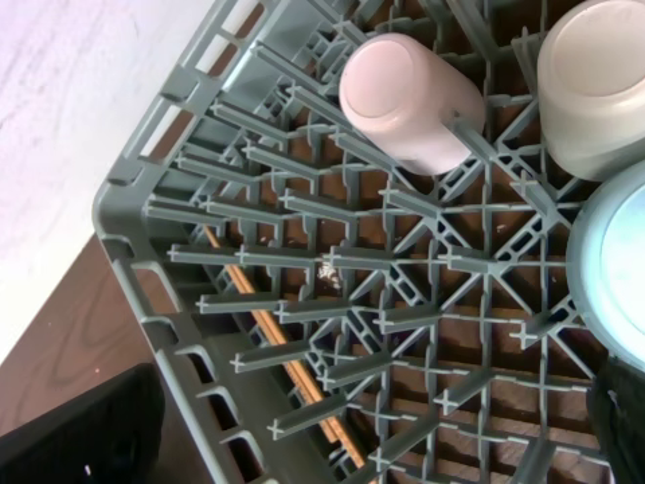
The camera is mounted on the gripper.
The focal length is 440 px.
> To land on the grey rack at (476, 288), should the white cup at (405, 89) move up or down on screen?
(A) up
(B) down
(B) down
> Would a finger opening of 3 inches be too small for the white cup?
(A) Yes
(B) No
(B) No
